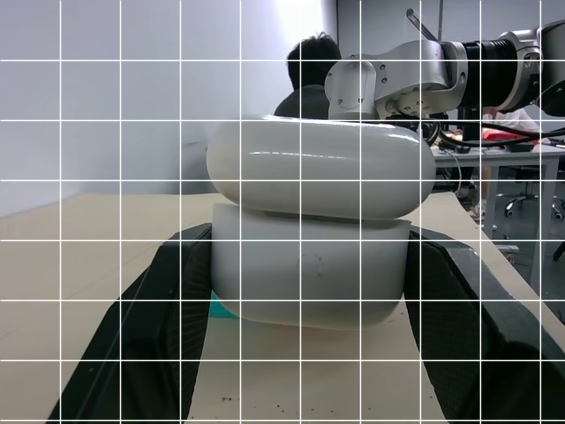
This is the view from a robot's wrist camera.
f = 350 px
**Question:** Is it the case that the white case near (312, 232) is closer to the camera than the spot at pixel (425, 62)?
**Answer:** Yes.

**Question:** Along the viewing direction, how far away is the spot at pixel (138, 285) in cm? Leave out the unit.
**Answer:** 6.6

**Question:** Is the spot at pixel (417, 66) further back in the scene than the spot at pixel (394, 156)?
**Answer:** Yes.

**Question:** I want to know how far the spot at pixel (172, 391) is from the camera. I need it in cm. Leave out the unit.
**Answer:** 6.4

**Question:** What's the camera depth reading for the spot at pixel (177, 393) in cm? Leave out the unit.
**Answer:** 6.5

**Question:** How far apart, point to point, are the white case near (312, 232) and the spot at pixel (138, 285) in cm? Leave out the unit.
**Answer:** 3.9

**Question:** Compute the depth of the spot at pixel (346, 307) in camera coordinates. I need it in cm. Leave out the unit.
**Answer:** 8.3

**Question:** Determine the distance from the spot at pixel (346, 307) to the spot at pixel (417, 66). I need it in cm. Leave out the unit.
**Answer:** 27.9

